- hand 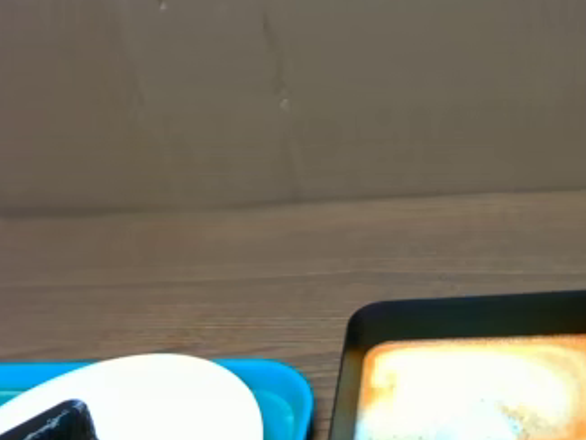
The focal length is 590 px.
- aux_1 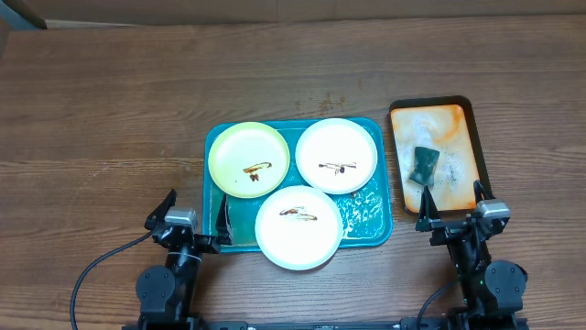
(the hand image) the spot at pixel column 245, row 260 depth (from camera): 55.8 centimeters.
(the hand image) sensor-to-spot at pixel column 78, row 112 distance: 66.7 centimeters.
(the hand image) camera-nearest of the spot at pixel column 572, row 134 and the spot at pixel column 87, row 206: The spot at pixel column 572, row 134.
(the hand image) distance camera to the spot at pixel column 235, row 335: 45.0 centimeters.
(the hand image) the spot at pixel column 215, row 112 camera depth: 62.8 centimeters.
